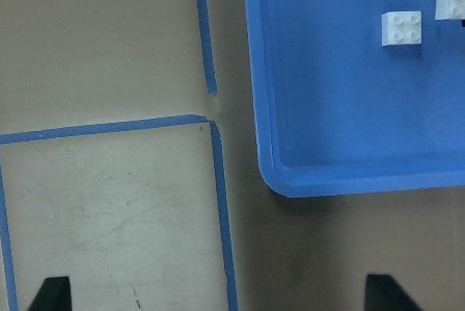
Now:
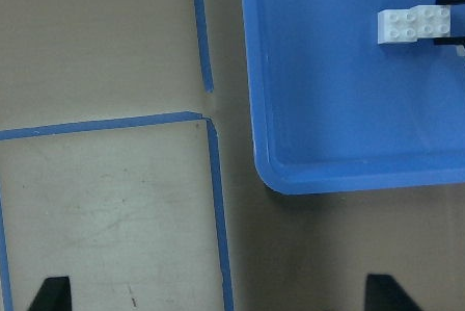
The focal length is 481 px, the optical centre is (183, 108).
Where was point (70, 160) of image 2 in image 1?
[74, 163]
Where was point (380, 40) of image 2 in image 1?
[384, 42]
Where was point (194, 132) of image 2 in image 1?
[198, 135]
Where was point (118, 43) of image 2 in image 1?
[122, 46]
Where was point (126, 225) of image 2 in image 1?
[130, 227]
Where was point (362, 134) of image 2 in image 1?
[366, 136]
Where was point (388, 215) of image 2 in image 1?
[393, 217]
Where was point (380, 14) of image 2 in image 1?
[384, 16]
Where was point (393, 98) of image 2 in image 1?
[398, 100]
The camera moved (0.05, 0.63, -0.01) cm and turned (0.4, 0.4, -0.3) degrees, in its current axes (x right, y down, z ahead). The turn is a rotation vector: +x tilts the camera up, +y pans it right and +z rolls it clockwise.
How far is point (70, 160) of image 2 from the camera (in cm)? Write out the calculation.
Same point in image 1: (74, 163)
Lens distortion: small
With the camera's turn undone = (74, 163) rotated by (-0.4, -0.4, 0.3) degrees = (70, 166)
Shift in y = 166 − 160 = 6 px, too small to triangulate
Depth ≈ 51.7 cm
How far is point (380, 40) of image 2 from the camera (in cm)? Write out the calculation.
Same point in image 1: (384, 42)
Lens distortion: small
With the camera's turn undone = (384, 42) rotated by (-0.4, -0.4, 0.3) degrees = (380, 47)
Shift in y = 47 − 40 = 7 px, too small to triangulate
Depth ≈ 48.7 cm
